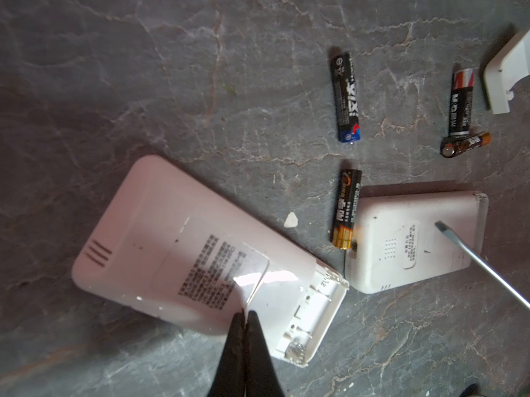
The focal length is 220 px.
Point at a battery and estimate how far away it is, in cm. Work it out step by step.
Location: (350, 175)
Edge pixels: (341, 248), (351, 169)
Span in the image = √((351 − 341)² + (248 − 169)²) = 80 px
True span ≈ 4.3 cm
Depth = focal length × true span ÷ span in the image = 220 × 4.3 ÷ 80 = 11.8 cm
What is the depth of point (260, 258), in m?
0.10
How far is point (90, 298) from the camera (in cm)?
9.3
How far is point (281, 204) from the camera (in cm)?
12.0
